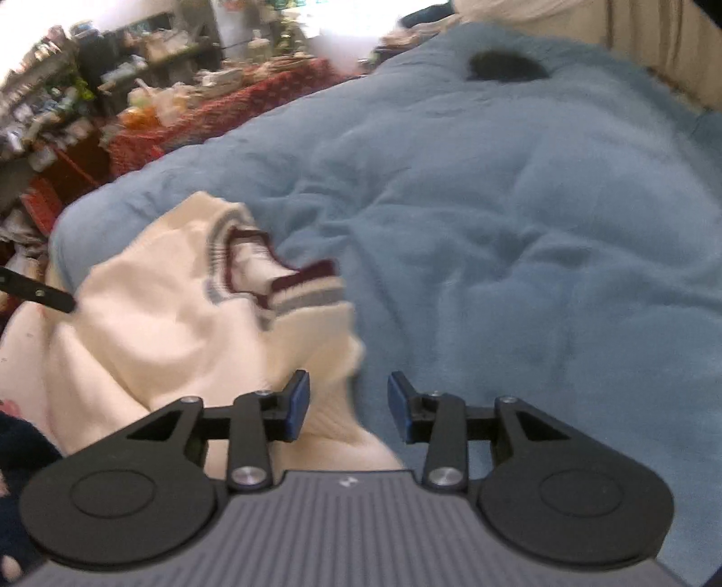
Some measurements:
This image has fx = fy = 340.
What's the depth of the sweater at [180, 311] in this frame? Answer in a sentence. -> The range from the camera to the sweater at [180, 311] is 0.207 meters.
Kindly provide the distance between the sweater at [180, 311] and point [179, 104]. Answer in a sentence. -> The estimated distance from point [179, 104] to the sweater at [180, 311] is 1.253 meters.
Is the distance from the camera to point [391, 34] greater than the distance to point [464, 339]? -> yes
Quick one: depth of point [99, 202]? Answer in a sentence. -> The camera is separated from point [99, 202] by 0.395 meters.
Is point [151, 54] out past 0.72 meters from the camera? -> yes
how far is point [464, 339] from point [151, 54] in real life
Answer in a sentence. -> The direct distance between point [151, 54] and point [464, 339] works out to 2.754 meters.
